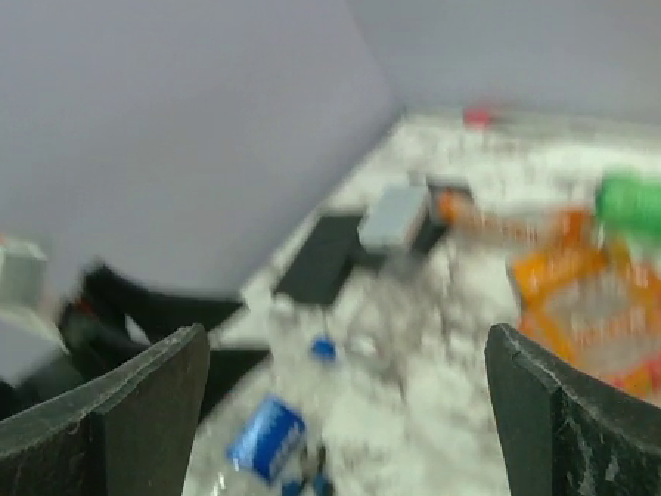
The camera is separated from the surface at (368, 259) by 29.8 inches.
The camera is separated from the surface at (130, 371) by 4.4 inches.
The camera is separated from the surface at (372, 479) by 22.1 inches.
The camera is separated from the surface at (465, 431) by 21.4 inches.
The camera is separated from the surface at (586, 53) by 27.1 inches.
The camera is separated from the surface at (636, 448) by 2.6 inches.
